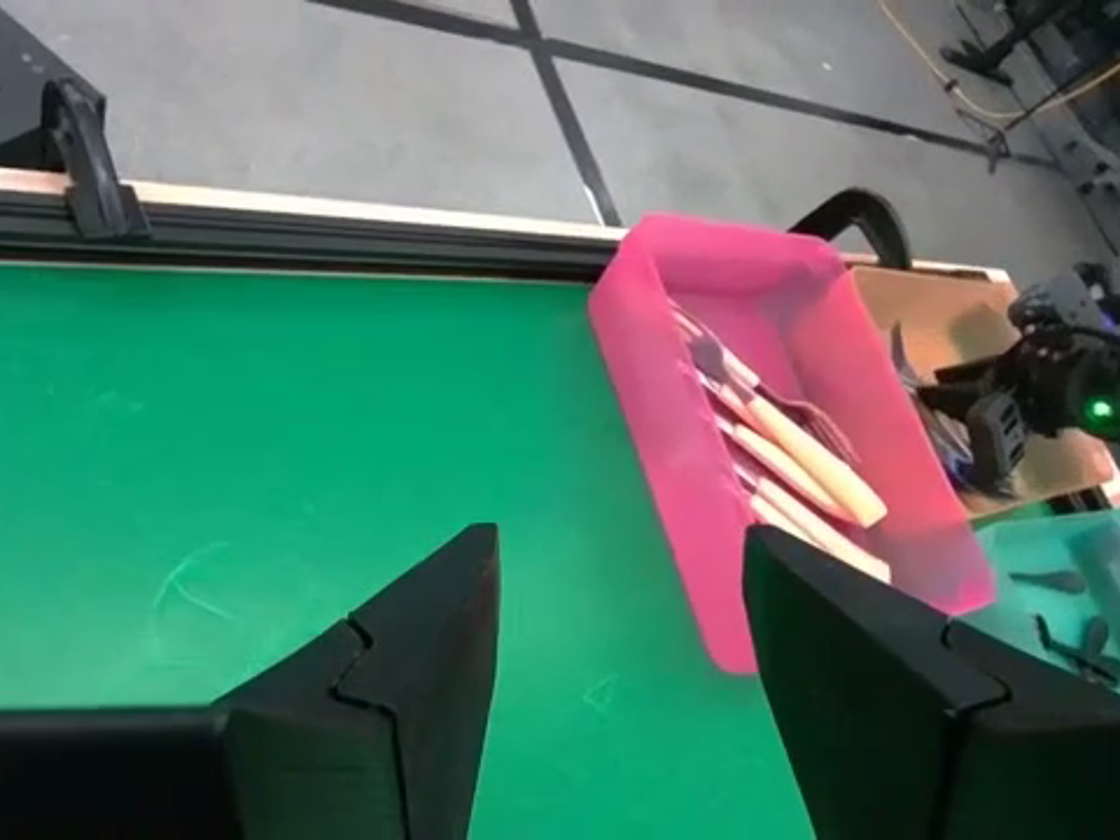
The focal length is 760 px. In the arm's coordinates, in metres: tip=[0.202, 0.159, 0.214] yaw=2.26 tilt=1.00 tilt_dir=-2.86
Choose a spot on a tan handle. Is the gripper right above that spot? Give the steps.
Tan handle: pixel (834, 474)
Going straight down, the gripper lands at: (262, 745)
Gap right in the image ≈ 0.316 m
Gap up in the image ≈ 0.183 m
Image right, in the arm's axes = (cos(yaw), sin(yaw)) = (cos(2.26), sin(2.26)) = (-0.636, 0.772)
Image up, in the arm's axes = (-sin(yaw), cos(yaw)) = (-0.772, -0.636)
Move = gap right · image right + gap up · image up = 0.316 · (-0.636, 0.772) + 0.183 · (-0.772, -0.636) = (-0.342, 0.128) m
Goal = tip + move = (0.202, 0.159) + (-0.342, 0.128) = (-0.140, 0.287) m
Length of the move = √((-0.342)² + 0.128²) = 0.365 m
Lined up (within 0.02 m)? 0.365 ≥ 0.02, so no
